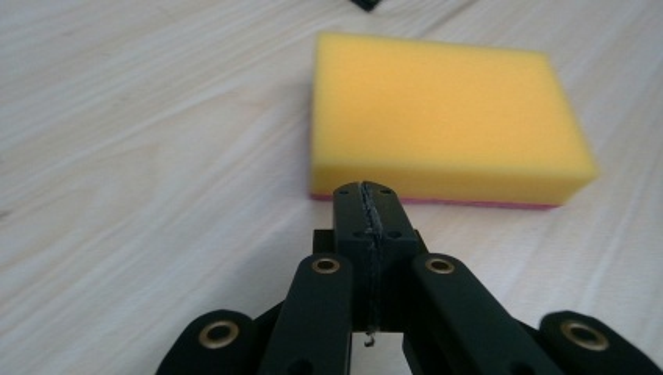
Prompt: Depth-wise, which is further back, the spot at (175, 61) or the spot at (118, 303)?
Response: the spot at (175, 61)

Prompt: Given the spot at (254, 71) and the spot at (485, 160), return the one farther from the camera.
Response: the spot at (254, 71)

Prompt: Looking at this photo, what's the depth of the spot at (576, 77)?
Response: around 196 mm

